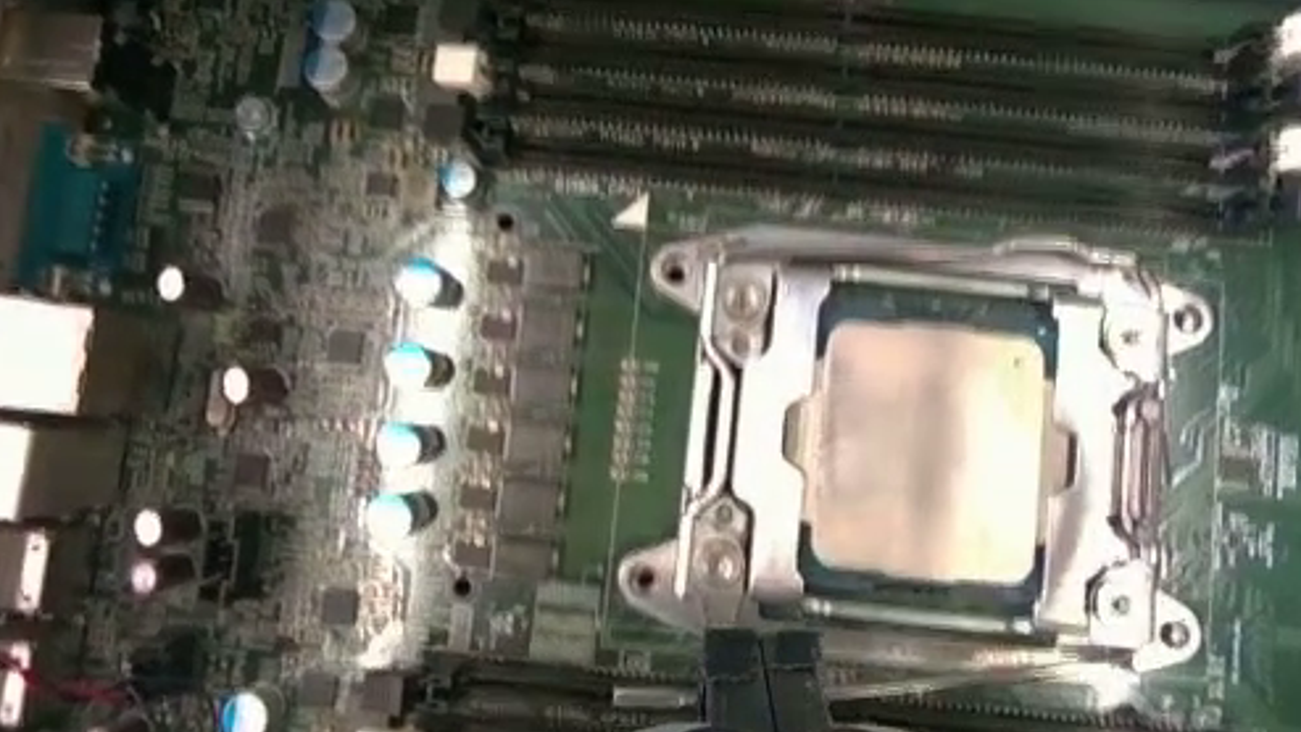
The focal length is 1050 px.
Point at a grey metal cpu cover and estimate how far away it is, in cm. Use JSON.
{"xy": [765, 446], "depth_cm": 18.2}
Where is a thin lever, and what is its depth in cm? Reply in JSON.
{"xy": [1136, 446], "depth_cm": 18.2}
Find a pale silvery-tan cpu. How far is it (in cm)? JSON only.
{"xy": [925, 435], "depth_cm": 18.0}
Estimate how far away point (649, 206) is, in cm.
19.4
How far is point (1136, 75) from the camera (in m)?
0.20
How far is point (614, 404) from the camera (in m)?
0.19
